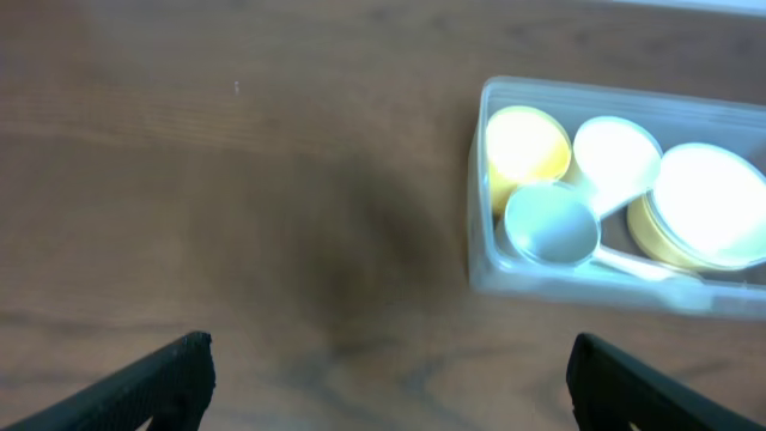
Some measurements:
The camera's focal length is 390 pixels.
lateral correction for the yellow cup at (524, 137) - Right
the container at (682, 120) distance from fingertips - 41.9 cm
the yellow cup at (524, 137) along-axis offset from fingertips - 28.1 cm
